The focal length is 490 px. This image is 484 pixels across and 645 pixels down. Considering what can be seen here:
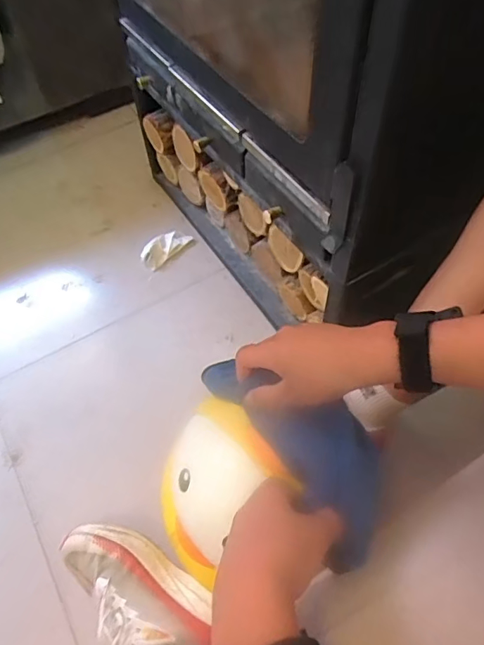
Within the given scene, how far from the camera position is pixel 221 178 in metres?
0.91

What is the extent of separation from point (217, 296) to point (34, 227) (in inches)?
18.54

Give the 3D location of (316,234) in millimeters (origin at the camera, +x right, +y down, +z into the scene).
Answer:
(97, -116, 641)

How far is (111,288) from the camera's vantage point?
105.0cm

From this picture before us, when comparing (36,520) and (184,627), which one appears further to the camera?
(36,520)

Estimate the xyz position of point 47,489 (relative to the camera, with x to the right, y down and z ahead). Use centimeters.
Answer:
(-32.5, 27.9, 81.8)

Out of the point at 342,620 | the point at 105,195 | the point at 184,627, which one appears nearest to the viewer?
the point at 342,620

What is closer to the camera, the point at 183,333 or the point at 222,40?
the point at 222,40

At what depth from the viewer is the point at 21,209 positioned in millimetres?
1109

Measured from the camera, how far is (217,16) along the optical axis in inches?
24.10

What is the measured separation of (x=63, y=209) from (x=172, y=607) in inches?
34.39

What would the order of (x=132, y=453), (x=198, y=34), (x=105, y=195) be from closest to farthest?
(x=198, y=34)
(x=132, y=453)
(x=105, y=195)

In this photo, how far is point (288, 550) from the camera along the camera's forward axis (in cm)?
30.7

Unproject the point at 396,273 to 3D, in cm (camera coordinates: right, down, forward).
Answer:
(22.6, -7.2, 71.8)

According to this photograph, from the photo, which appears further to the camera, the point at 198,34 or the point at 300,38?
the point at 198,34

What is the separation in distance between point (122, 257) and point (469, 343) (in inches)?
32.67

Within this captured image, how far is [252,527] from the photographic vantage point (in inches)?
12.74

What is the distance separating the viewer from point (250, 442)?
44.3 cm

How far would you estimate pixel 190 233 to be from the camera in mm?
1093

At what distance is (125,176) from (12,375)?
56.5 centimetres

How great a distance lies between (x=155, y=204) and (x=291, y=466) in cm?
87.4

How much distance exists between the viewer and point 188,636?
23.13 inches

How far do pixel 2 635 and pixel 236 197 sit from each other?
789mm
